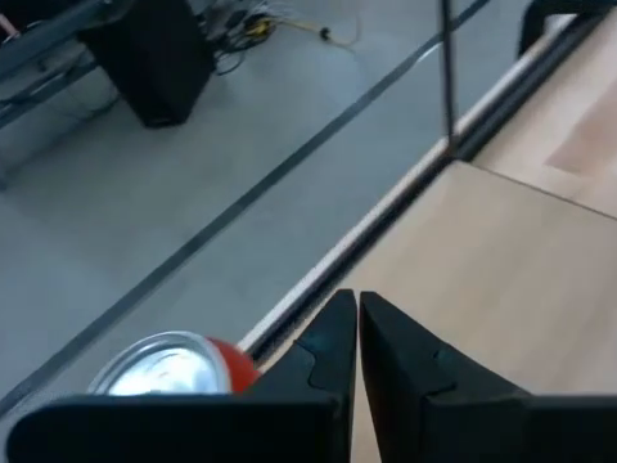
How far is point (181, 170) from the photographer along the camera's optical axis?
1.984 meters

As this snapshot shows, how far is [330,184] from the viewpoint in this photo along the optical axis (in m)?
1.629

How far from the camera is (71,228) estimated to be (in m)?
1.949

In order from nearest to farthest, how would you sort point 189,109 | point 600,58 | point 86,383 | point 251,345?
point 251,345 → point 600,58 → point 86,383 → point 189,109

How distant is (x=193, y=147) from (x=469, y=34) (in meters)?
1.466

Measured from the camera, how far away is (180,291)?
1.515 m

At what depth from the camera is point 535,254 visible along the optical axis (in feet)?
0.838

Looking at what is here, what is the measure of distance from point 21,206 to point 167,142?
2.749 feet

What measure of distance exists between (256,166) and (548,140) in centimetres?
155.7

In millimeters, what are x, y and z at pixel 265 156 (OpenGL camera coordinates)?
(-192, 335, -1867)

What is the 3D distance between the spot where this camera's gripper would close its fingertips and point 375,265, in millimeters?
178

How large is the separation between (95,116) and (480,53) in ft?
7.253

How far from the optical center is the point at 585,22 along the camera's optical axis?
0.433 metres

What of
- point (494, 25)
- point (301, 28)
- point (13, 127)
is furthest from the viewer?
point (13, 127)

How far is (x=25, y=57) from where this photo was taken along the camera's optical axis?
7.324ft

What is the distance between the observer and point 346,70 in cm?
212.1

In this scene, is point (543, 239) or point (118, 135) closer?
point (543, 239)

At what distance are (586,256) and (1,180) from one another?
2869 mm

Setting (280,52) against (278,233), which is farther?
(280,52)

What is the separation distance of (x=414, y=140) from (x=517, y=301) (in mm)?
1493

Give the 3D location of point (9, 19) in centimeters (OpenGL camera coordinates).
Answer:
(-190.0, 134.4, -268.0)

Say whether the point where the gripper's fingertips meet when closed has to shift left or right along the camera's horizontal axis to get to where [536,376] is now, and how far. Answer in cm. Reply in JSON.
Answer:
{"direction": "right", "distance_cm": 10.7}

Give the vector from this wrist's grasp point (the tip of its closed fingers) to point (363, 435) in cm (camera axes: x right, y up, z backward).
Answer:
(1.7, -8.9, -11.2)

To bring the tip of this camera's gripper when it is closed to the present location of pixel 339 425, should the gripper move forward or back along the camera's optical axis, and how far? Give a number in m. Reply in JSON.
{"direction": "back", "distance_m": 0.071}

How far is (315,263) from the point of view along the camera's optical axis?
1409 mm

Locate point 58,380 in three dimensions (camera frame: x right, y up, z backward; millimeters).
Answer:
(-855, -508, -1426)

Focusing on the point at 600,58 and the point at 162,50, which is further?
the point at 162,50
